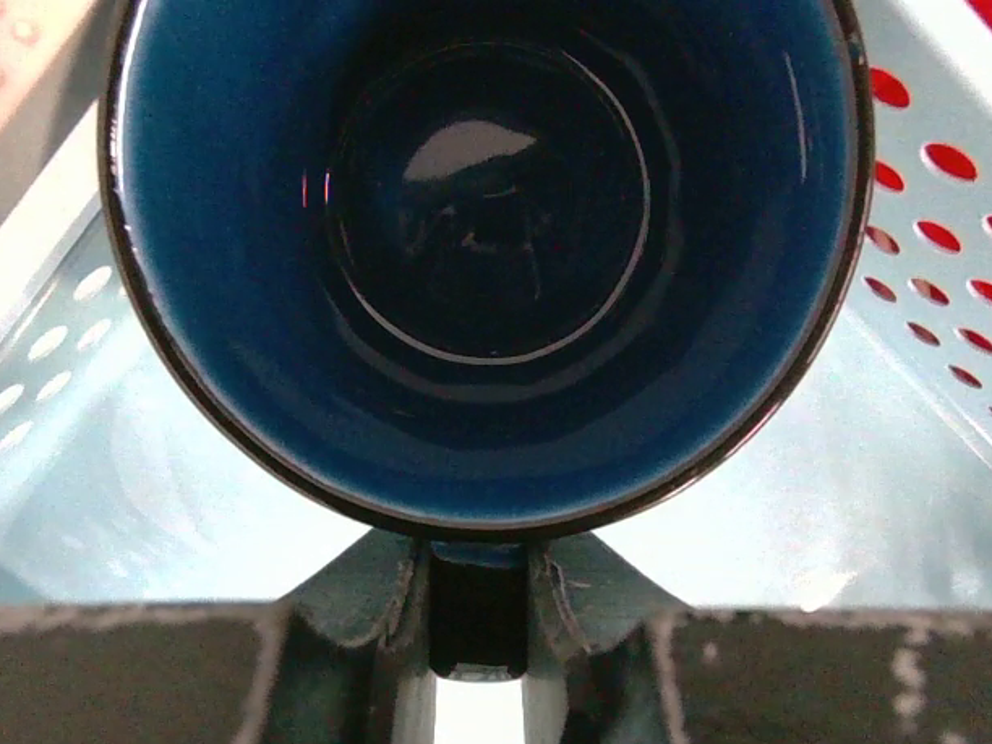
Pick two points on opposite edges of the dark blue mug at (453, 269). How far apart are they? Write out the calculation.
Real size: about 9.2 cm
Opposite edges: (122, 269), (851, 269)
Size in pixels = 851 - 122 = 729 px
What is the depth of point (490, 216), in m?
0.15
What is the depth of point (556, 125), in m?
0.14
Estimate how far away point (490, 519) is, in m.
0.10
